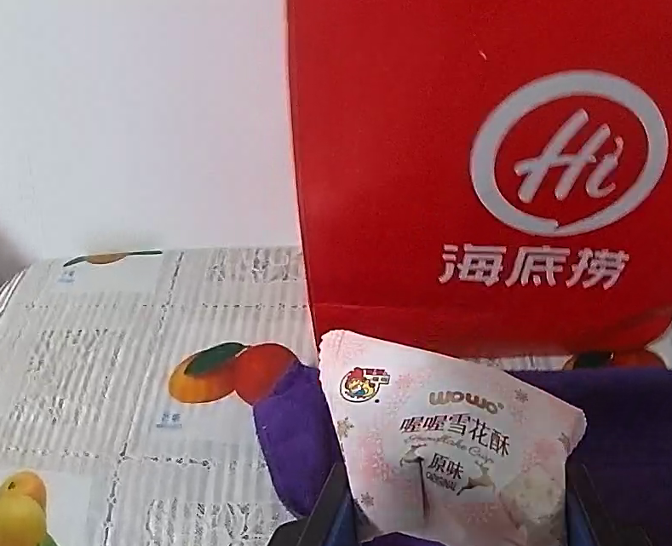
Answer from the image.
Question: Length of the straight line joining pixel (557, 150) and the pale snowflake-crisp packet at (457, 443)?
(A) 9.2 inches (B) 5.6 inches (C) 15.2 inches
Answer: (B)

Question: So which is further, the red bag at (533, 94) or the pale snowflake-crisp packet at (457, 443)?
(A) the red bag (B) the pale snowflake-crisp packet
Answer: (A)

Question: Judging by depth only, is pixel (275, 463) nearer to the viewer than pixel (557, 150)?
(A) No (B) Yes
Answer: (A)

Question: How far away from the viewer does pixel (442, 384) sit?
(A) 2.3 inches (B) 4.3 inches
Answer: (B)

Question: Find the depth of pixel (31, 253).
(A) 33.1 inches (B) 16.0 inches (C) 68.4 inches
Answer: (B)

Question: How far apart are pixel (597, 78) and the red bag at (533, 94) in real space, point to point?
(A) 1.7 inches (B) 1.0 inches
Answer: (B)

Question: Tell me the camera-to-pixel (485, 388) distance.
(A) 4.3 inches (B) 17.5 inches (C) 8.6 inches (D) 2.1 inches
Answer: (A)

